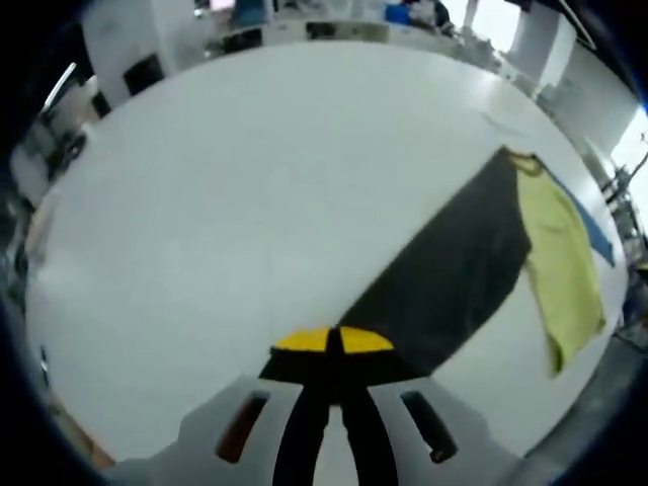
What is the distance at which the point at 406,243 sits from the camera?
7.98 inches

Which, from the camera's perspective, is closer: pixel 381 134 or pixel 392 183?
pixel 392 183

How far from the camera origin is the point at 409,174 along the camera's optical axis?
0.799ft

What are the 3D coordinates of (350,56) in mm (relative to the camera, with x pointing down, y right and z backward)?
(-527, 54, -460)

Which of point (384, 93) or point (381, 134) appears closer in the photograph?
point (381, 134)

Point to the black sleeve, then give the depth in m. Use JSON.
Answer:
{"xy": [446, 268], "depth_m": 0.180}

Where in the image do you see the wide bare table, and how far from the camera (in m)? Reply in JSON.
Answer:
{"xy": [253, 192], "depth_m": 0.225}

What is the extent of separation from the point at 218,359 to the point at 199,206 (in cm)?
17.0

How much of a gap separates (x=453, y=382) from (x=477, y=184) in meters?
0.24

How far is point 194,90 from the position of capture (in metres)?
0.38

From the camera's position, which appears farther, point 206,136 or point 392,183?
point 206,136

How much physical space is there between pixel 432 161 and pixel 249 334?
11.59 inches

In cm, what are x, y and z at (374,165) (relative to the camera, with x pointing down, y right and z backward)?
(-8.7, 5.0, -24.7)

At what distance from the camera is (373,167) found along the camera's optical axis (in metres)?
0.25

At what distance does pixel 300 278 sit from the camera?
185 millimetres

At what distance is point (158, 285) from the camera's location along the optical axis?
17.4cm

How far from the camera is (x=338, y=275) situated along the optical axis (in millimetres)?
188

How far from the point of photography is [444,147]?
27.4 centimetres
